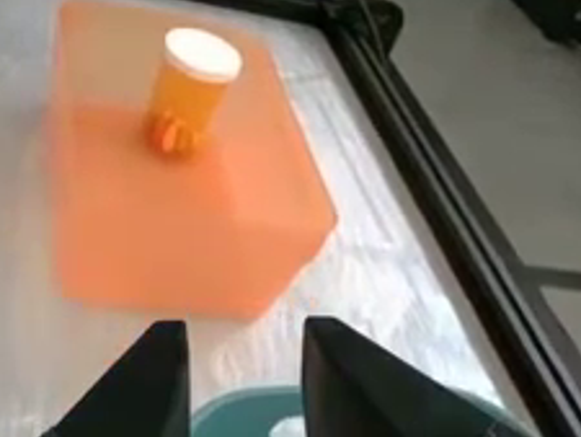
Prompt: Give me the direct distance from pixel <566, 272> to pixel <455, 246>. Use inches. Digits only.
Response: 66.7

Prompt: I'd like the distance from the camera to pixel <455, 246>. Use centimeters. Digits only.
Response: 52.4

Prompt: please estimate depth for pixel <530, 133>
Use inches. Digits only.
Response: 102.7

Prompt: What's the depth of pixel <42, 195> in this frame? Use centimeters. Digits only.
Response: 42.9

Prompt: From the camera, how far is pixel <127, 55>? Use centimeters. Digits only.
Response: 49.0

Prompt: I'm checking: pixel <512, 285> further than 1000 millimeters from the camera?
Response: No

